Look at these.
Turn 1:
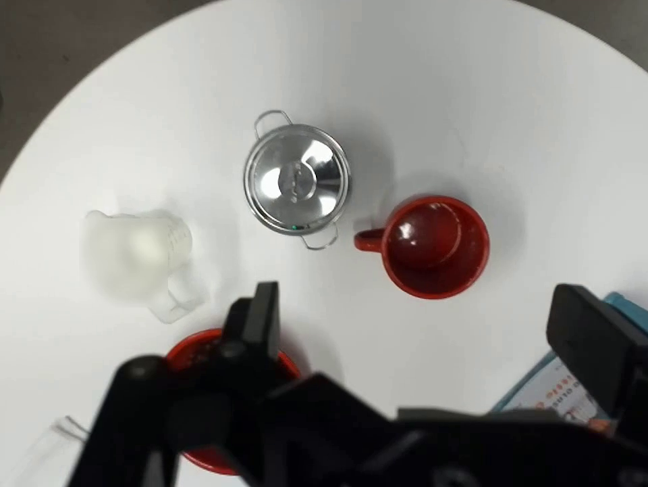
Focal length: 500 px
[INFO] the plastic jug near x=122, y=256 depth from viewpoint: 45.7 centimeters
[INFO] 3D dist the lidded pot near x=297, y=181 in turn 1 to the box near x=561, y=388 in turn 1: 30.8 centimeters
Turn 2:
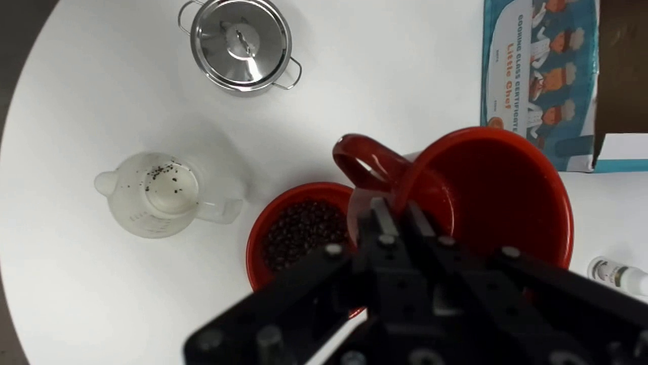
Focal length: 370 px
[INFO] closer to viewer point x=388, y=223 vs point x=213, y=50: point x=388, y=223
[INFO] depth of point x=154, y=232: 35.3 centimeters
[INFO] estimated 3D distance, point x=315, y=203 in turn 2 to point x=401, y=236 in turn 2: 30.0 centimeters
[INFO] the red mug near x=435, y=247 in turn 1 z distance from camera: 50.1 centimeters
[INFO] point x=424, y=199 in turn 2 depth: 23.8 centimeters
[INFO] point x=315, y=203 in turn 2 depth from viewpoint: 43.7 centimeters
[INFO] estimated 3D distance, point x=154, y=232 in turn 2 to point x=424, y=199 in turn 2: 25.6 centimeters
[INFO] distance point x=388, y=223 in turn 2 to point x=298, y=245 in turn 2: 30.0 centimeters
